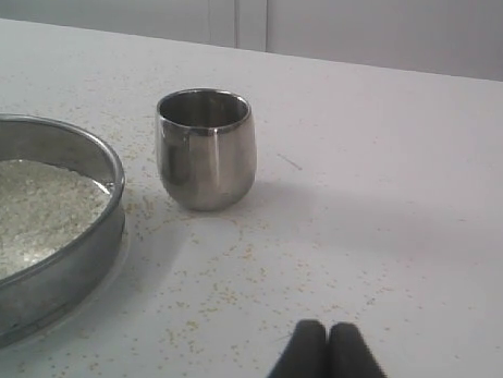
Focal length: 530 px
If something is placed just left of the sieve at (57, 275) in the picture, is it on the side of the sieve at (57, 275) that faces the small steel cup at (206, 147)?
no
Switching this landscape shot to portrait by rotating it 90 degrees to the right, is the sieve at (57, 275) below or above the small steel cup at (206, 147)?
above
